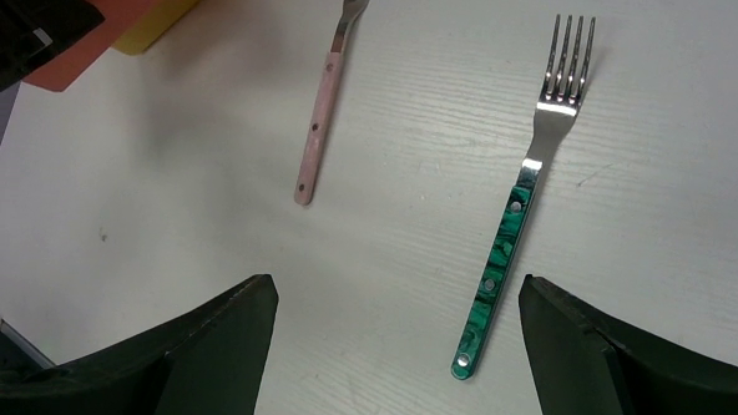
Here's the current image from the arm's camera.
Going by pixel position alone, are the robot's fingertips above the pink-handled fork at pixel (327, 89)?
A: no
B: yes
A

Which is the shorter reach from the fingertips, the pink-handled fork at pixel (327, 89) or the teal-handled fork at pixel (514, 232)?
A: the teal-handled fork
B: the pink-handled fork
A

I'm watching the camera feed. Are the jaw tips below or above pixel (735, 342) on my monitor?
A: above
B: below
A

